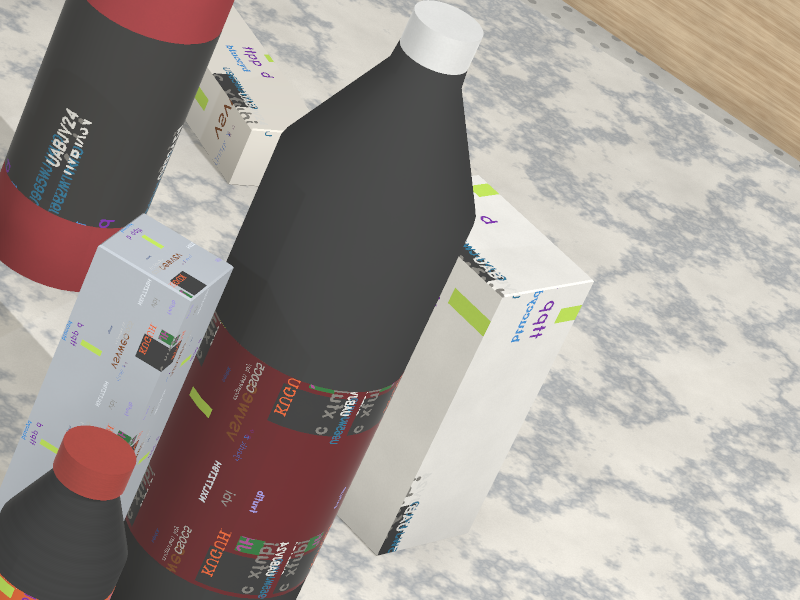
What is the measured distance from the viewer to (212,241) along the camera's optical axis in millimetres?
1724

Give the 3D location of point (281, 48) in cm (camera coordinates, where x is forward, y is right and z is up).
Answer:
(193.8, -7.0, 15.0)

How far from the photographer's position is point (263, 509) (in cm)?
138.1

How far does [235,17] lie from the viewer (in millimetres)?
1863

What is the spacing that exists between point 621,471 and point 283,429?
0.37m

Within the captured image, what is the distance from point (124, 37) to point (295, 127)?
240 millimetres

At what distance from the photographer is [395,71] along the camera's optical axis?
131.1 cm

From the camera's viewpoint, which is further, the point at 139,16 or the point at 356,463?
the point at 139,16

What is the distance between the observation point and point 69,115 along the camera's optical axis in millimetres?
1582

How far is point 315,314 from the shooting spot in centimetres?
133.1

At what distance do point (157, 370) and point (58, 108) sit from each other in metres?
0.31

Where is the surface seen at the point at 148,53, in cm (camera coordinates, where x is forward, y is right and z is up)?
(155.9, -12.0, 11.8)

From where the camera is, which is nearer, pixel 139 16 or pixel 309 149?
pixel 309 149

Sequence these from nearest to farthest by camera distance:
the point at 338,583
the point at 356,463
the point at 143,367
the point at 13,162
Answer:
the point at 143,367 < the point at 356,463 < the point at 338,583 < the point at 13,162

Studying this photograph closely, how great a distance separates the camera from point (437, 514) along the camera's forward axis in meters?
1.56

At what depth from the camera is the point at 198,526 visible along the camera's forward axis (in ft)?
4.56

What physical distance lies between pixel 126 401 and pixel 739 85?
2.93 meters

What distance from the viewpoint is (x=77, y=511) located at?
1268 mm

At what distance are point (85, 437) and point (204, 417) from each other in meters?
0.11

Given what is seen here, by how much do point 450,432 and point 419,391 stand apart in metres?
0.02

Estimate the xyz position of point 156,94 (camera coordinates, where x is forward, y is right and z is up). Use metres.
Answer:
(1.574, -0.118, 0.099)

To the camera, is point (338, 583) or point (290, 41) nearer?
point (338, 583)

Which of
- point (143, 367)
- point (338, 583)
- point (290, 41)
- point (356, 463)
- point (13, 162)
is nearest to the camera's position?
point (143, 367)
